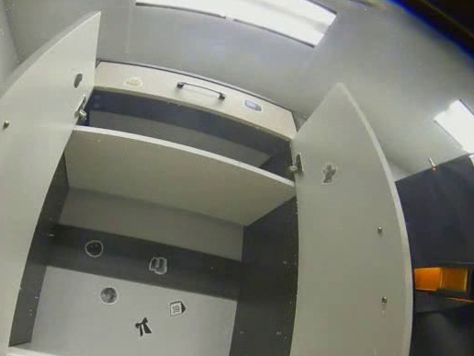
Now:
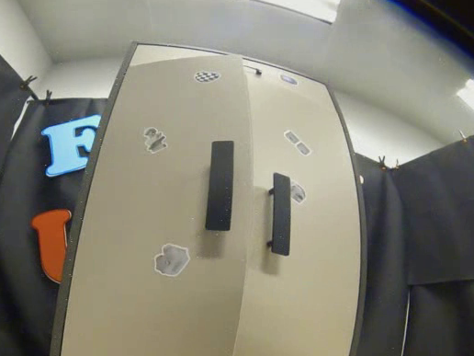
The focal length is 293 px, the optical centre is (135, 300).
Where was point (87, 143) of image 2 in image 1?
hidden
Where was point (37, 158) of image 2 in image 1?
out of view
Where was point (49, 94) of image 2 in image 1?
hidden
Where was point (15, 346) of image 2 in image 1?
out of view
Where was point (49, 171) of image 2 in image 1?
out of view
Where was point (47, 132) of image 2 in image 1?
out of view
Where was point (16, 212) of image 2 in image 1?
out of view
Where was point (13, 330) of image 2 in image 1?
out of view
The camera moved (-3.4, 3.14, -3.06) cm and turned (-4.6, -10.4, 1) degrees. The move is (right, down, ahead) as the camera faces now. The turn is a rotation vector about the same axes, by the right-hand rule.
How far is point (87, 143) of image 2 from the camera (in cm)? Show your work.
In image 1: hidden, so can't triangulate
Depth ~ 91.3 cm
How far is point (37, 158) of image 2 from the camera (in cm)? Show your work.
In image 1: out of view, so can't triangulate
Depth ~ 92.3 cm
